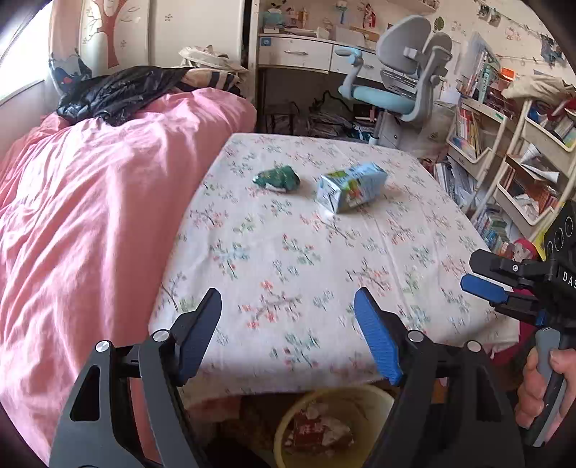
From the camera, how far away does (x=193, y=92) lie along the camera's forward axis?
1.938 feet

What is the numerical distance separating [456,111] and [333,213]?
104.3 cm

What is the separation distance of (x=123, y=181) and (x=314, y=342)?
296 millimetres

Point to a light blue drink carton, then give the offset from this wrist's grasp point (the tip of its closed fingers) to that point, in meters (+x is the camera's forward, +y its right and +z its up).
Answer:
[351, 186], offset (0.172, 0.093, 0.102)

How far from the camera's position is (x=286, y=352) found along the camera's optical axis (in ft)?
0.552

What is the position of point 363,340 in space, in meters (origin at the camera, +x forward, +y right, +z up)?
(0.178, 0.071, -0.098)

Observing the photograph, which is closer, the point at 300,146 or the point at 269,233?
the point at 269,233

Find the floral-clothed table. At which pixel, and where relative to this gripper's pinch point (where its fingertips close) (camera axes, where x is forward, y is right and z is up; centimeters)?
[324,259], offset (11.9, 4.4, 0.6)

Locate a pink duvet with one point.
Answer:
(90, 216)

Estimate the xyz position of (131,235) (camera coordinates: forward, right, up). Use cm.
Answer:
(20.0, -17.0, -0.1)

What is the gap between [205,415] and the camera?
0.237 m

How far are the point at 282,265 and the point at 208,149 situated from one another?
305 mm

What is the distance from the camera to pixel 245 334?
0.576 ft

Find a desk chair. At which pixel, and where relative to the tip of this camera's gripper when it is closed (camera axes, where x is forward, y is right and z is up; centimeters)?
[400, 90], offset (57.7, 48.5, 64.9)

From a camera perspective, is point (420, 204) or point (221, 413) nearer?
point (221, 413)

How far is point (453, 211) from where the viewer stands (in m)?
0.355

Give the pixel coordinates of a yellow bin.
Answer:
(335, 428)

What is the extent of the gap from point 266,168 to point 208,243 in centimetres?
20.0

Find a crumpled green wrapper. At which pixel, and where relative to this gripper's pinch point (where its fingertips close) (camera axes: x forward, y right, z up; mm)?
(277, 177), offset (195, -13, 119)

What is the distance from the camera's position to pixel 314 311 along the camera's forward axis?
200mm

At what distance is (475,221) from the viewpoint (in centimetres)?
71.7

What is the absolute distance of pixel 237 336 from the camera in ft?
0.569
